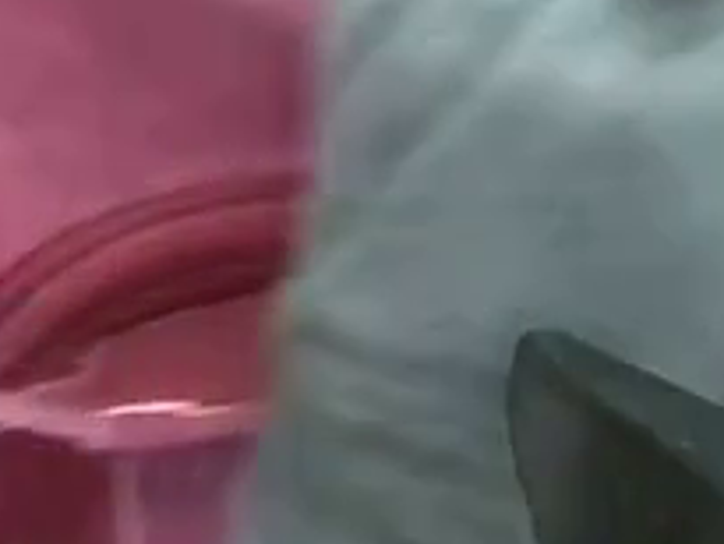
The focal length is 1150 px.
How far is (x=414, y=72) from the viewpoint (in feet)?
0.40

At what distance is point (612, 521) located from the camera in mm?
94

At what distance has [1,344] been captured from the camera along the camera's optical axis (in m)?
0.15

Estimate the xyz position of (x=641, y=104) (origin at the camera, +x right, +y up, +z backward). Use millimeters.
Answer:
(28, 17, -123)

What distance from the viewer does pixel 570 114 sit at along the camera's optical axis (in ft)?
0.40

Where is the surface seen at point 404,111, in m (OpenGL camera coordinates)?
(0.004, 0.017, -0.122)

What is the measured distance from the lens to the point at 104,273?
0.15m

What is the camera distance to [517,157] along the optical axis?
123 mm

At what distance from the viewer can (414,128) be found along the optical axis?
123mm

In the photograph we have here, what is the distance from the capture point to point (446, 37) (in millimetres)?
122

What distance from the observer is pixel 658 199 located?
125 mm
